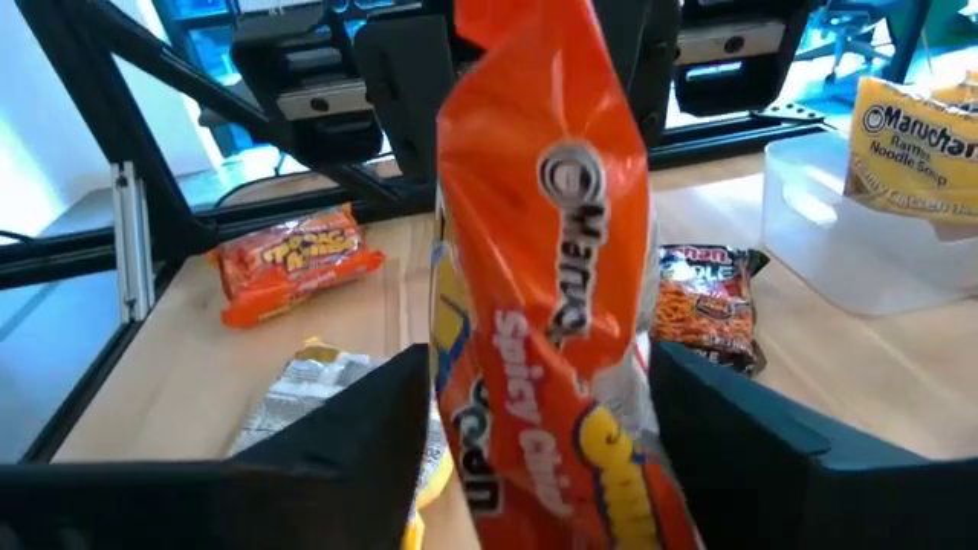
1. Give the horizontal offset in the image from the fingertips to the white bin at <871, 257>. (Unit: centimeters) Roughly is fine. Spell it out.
Twenty-three centimetres to the right
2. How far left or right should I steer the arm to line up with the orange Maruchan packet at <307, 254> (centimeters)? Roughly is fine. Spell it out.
Eighteen centimetres to the left
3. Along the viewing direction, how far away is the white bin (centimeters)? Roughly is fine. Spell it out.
Thirty-two centimetres
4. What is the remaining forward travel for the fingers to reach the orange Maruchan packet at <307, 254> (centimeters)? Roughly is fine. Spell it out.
Thirty-one centimetres
